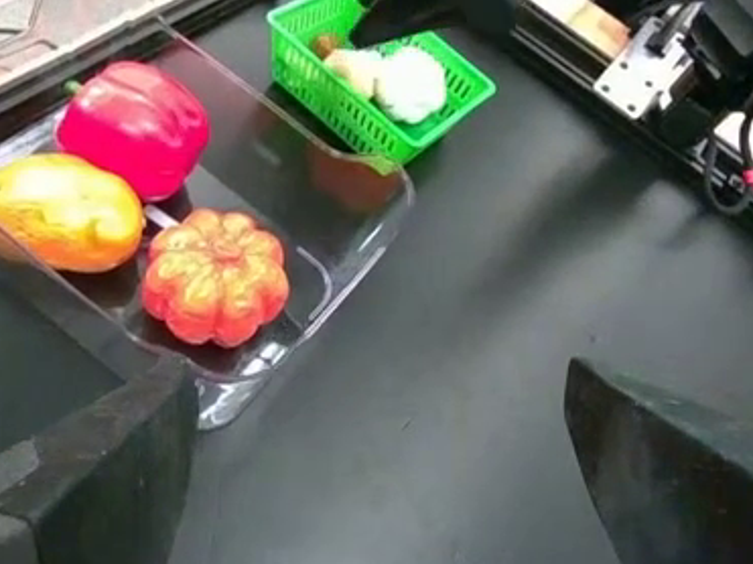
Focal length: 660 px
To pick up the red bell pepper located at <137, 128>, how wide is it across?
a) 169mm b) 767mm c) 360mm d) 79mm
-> d
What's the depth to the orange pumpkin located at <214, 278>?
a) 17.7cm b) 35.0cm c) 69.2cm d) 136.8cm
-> b
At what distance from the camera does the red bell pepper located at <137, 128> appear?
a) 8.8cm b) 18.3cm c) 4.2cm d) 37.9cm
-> d
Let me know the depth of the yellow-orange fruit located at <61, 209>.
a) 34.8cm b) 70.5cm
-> a
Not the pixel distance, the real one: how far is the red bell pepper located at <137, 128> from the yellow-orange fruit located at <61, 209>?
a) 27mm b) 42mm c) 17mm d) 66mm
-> d
